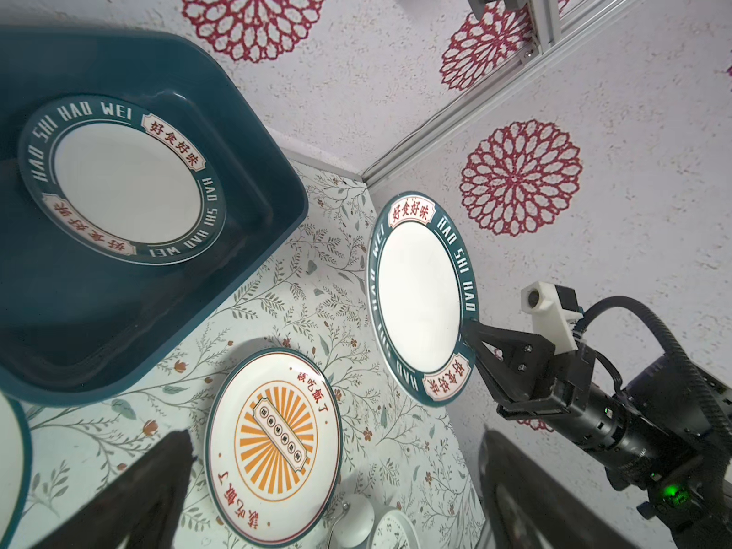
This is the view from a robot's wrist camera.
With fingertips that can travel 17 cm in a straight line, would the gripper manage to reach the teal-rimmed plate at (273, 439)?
no
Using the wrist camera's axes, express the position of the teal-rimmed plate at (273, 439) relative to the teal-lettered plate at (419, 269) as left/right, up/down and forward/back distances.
14.9 cm to the left / 17.5 cm down / 4.3 cm forward
